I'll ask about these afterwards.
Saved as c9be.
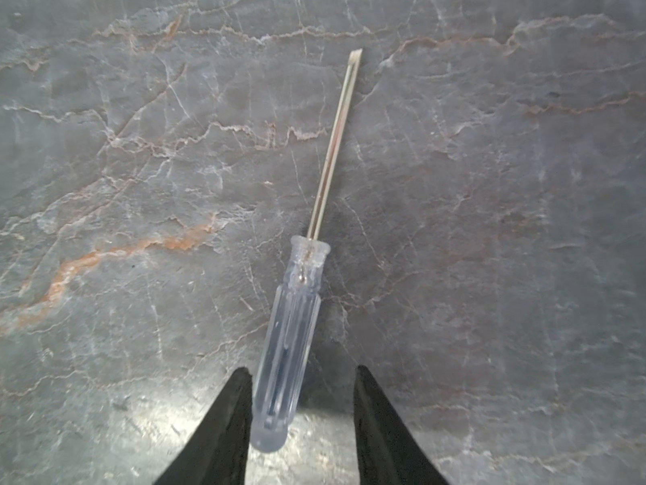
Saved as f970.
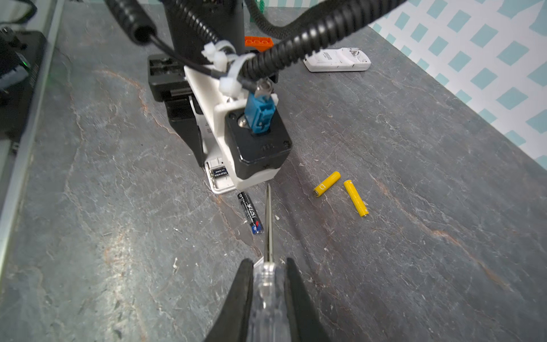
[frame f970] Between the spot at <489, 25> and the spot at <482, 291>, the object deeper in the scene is the spot at <489, 25>.
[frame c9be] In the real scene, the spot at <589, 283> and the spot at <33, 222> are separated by 23.3 cm, point to point.
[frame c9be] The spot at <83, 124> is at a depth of 11.4 cm.
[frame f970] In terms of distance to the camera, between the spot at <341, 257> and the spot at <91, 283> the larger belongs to the spot at <341, 257>.
